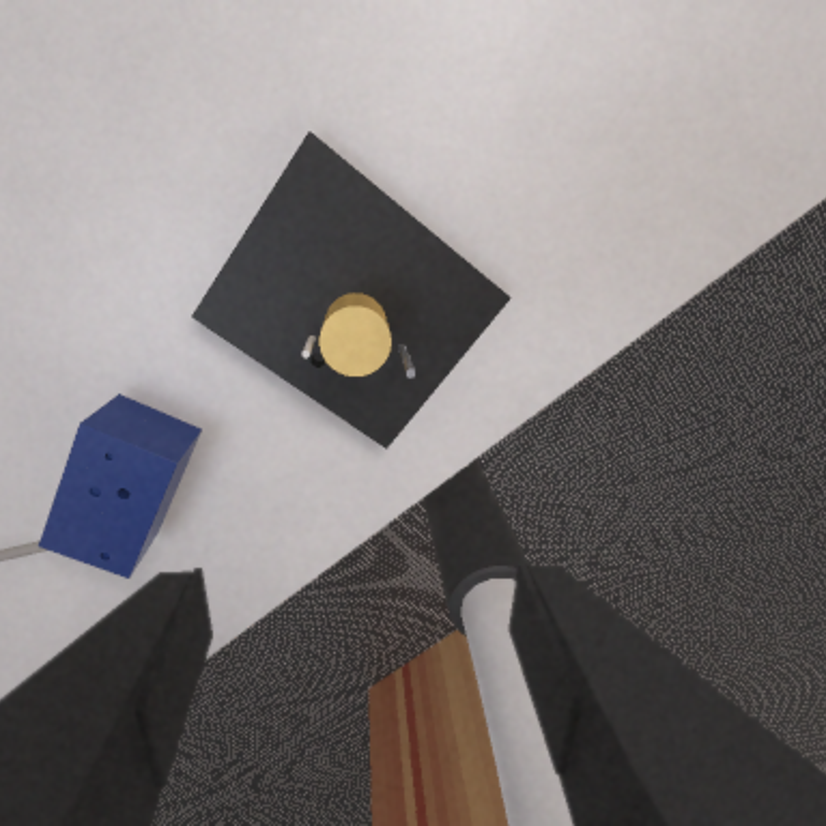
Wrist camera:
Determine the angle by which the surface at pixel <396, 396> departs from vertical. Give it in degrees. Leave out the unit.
90
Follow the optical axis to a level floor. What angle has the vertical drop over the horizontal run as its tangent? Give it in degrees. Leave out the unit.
68
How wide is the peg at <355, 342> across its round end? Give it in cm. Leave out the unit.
4.6
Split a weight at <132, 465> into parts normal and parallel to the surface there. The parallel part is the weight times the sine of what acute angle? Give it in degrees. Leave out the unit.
0
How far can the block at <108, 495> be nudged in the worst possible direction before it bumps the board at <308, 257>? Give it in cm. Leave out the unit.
8.2
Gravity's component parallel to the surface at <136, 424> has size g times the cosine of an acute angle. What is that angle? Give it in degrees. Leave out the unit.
0
